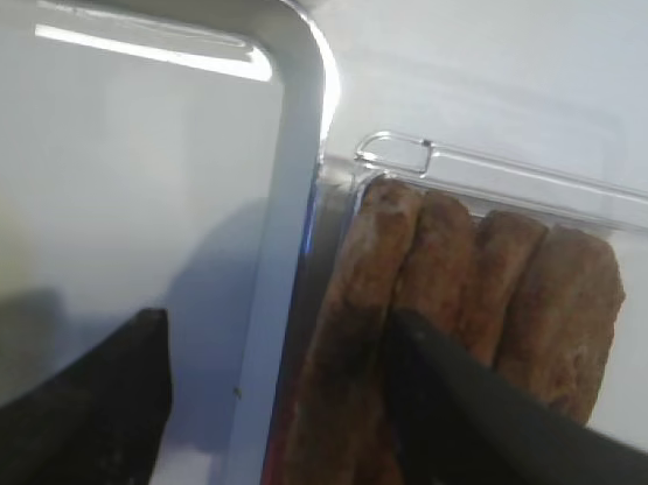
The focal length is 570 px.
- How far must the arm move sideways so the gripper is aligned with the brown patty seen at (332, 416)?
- Looks like 1.3 cm right.
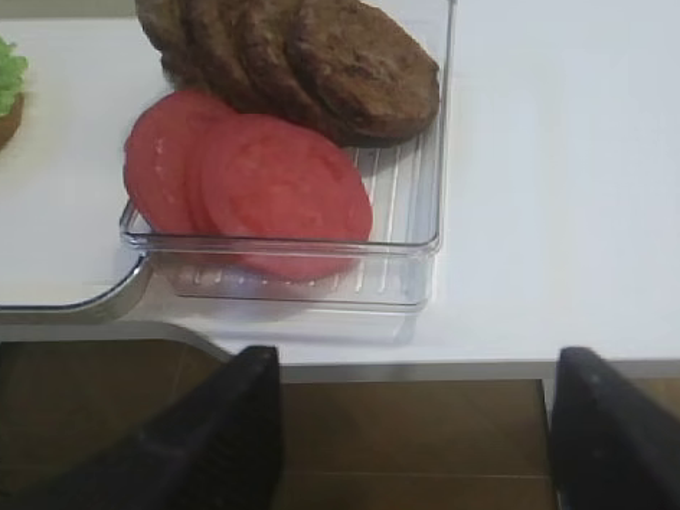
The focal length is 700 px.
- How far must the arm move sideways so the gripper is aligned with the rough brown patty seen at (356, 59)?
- Looks like 3.1 cm left.
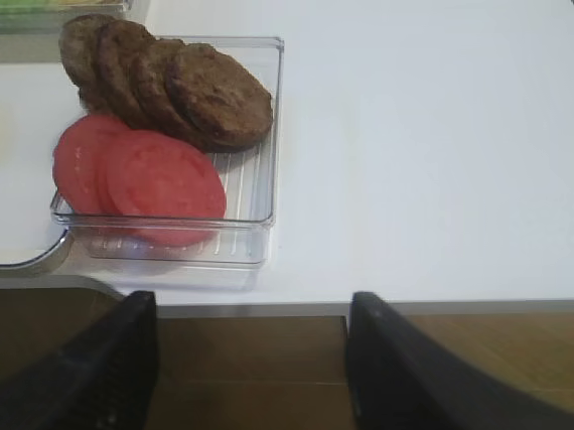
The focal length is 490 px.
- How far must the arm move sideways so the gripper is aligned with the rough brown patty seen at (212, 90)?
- Looks like 2.9 cm left.
